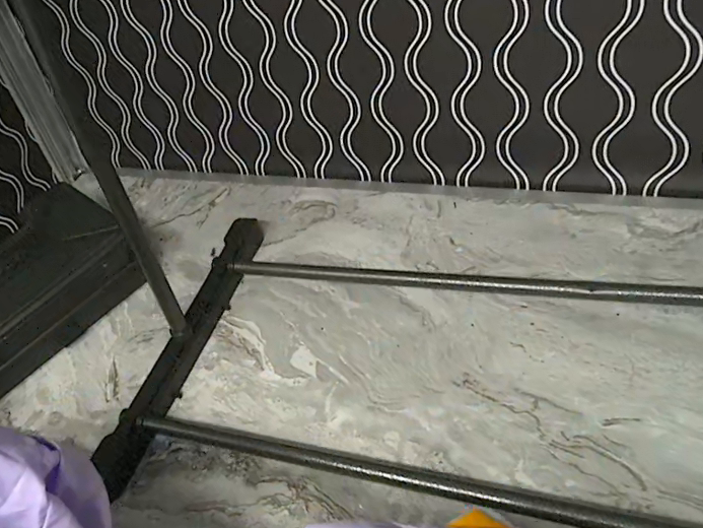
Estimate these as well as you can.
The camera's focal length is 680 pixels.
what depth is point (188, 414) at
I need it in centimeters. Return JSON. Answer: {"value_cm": 57.4}
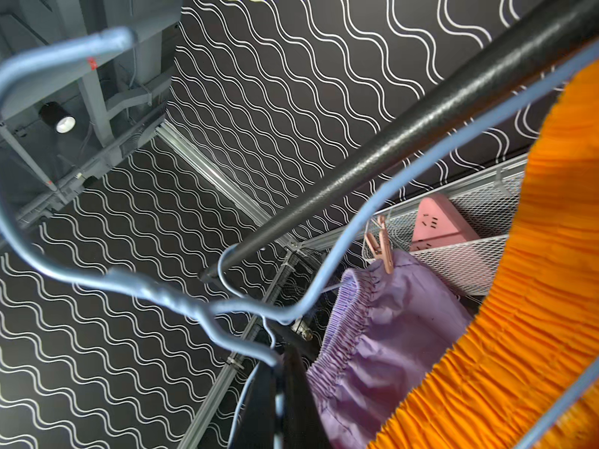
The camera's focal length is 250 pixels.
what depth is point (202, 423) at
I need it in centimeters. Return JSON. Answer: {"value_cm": 59.2}
